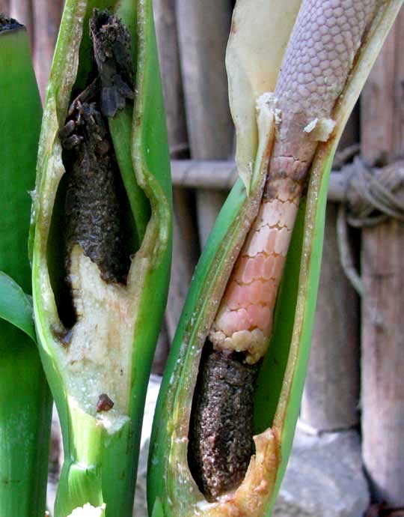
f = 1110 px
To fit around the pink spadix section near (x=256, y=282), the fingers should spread 0.013 m.
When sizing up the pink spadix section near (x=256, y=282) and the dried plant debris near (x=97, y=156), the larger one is the dried plant debris.
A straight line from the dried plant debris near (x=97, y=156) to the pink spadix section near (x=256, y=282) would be 0.054 m long.
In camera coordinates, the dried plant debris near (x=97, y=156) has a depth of 0.297 m.
